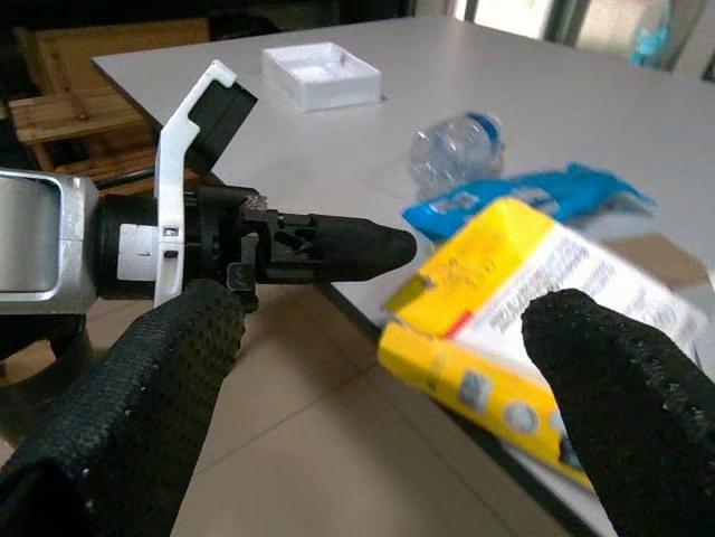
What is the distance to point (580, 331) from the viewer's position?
0.080 meters

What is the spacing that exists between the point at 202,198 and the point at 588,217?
0.958 ft

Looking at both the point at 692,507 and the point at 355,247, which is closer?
the point at 692,507

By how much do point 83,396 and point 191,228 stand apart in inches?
4.96

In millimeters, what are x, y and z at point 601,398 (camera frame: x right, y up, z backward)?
(42, -23, -74)

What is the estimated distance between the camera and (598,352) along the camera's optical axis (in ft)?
0.245

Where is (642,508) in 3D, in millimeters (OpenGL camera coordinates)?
(43, -37, -65)

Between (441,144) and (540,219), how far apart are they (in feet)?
0.389

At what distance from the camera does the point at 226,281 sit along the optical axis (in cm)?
18.5

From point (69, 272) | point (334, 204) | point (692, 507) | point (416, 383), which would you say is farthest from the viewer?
point (334, 204)

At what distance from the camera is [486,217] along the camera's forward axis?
0.254 metres

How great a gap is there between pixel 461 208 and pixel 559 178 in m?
0.084

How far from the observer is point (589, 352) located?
0.077 metres

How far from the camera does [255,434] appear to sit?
904 millimetres

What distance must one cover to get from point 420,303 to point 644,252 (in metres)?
0.190

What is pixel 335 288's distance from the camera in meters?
0.277

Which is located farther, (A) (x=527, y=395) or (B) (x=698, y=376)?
(A) (x=527, y=395)

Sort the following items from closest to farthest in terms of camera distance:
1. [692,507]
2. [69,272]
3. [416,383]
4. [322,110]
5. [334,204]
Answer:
[692,507] → [69,272] → [416,383] → [334,204] → [322,110]

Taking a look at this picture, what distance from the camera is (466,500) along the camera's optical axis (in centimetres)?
81.7

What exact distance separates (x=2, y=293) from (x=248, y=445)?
0.823 metres

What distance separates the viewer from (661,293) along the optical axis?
0.711 feet

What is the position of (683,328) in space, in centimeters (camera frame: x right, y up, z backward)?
(15.3, -3.1, -20.5)
